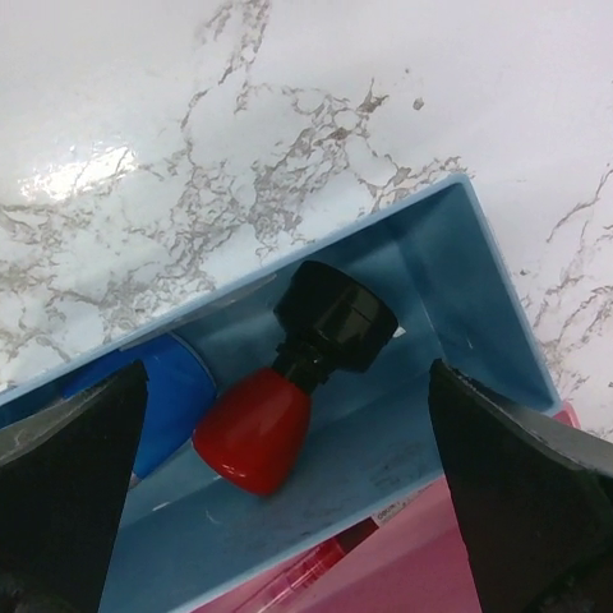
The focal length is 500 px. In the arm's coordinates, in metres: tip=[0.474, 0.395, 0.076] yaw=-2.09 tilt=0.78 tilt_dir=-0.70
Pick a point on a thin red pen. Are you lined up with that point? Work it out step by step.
Thin red pen: pixel (327, 562)
Spot straight below the gripper: (275, 363)
Gap right in the picture ≈ 0.026 m
Gap up in the picture ≈ -0.091 m
Picture right, in the arm's axes = (cos(yaw), sin(yaw)) = (cos(-2.09), sin(-2.09)) = (-0.496, -0.868)
Picture up, in the arm's axes = (-sin(yaw), cos(yaw)) = (0.868, -0.496)
Move = gap right * picture right + gap up * picture up = 0.026 * (-0.496, -0.868) + (-0.091) * (0.868, -0.496) = (-0.092, 0.023) m
Target = tip + move = (0.474, 0.395) + (-0.092, 0.023) = (0.382, 0.418) m
Length of the move = sqrt((-0.092)^2 + 0.023^2) = 0.095 m
Lined up (within 0.02 m)? 0.095 >= 0.02, so no
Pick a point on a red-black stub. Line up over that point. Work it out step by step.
Red-black stub: pixel (282, 390)
Spot straight below the gripper: (275, 363)
Gap right in the picture ≈ 0.001 m
Gap up in the picture ≈ -0.008 m
Picture right, in the arm's axes = (cos(yaw), sin(yaw)) = (cos(-2.09), sin(-2.09)) = (-0.496, -0.868)
Picture up, in the arm's axes = (-sin(yaw), cos(yaw)) = (0.868, -0.496)
Move = gap right * picture right + gap up * picture up = 0.001 * (-0.496, -0.868) + (-0.008) * (0.868, -0.496) = (-0.007, 0.003) m
Target = tip + move = (0.474, 0.395) + (-0.007, 0.003) = (0.467, 0.398) m
Length of the move = sqrt((-0.007)^2 + 0.003^2) = 0.008 m
Lined up before moving (within 0.02 m)? 0.008 < 0.02, so yes
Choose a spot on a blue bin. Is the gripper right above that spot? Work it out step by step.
Blue bin: pixel (487, 287)
Spot straight below the gripper: (275, 363)
Gap right in the picture ≈ 0.059 m
Gap up in the picture ≈ 0.027 m
Picture right, in the arm's axes = (cos(yaw), sin(yaw)) = (cos(-2.09), sin(-2.09)) = (-0.496, -0.868)
Picture up, in the arm's axes = (-sin(yaw), cos(yaw)) = (0.868, -0.496)
Move = gap right * picture right + gap up * picture up = 0.059 * (-0.496, -0.868) + 0.027 * (0.868, -0.496) = (-0.006, -0.065) m
Target = tip + move = (0.474, 0.395) + (-0.006, -0.065) = (0.468, 0.330) m
Length of the move = sqrt((-0.006)^2 + (-0.065)^2) = 0.065 m
Lined up (within 0.02 m)? 0.065 >= 0.02, so no
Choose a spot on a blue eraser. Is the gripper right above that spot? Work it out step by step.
Blue eraser: pixel (170, 396)
Spot straight below the gripper: (275, 363)
Gap right in the picture ≈ -0.036 m
Gap up in the picture ≈ -0.012 m
Picture right, in the arm's axes = (cos(yaw), sin(yaw)) = (cos(-2.09), sin(-2.09)) = (-0.496, -0.868)
Picture up, in the arm's axes = (-sin(yaw), cos(yaw)) = (0.868, -0.496)
Move = gap right * picture right + gap up * picture up = -0.036 * (-0.496, -0.868) + (-0.012) * (0.868, -0.496) = (0.007, 0.037) m
Target = tip + move = (0.474, 0.395) + (0.007, 0.037) = (0.481, 0.432) m
Length of the move = sqrt(0.007^2 + 0.037^2) = 0.038 m
Lined up (within 0.02 m)? 0.038 >= 0.02, so no
